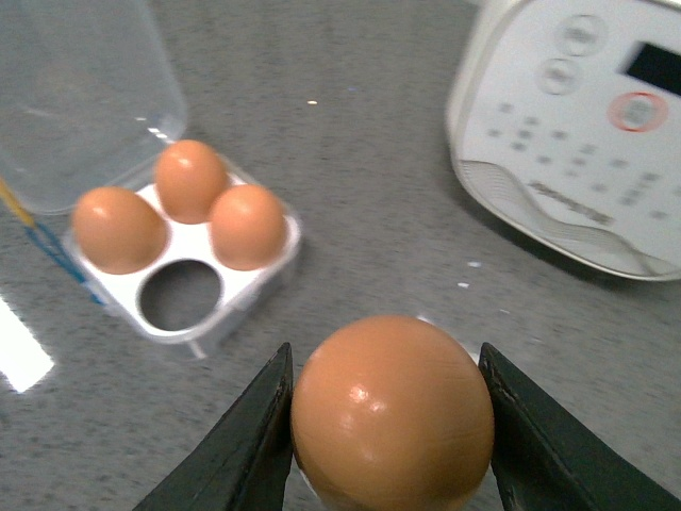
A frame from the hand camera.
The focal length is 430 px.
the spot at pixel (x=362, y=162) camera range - 32.3 cm
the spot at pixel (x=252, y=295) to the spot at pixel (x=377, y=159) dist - 15.9 cm
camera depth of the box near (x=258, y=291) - 22.5 cm
